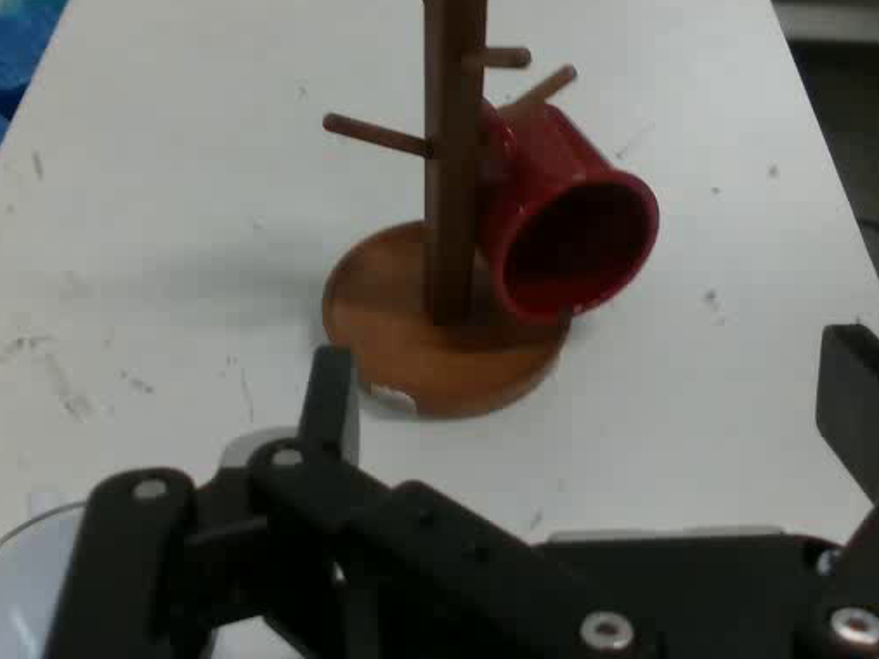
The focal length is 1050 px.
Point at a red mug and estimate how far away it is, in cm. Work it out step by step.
Position in the image: (569, 224)
Edge pixels: (563, 315), (572, 123)
Span in pixels = √((572 − 563)² + (315 − 123)²) = 192 px
Physical span ≈ 10.7 cm
Depth = focal length × physical span ÷ span in pixels = 1050 × 10.7 ÷ 192 = 58.5 cm
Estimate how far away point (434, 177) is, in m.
0.53
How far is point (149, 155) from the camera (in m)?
0.73
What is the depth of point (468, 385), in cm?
57.7
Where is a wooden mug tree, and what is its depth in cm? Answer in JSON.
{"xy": [411, 304], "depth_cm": 61.5}
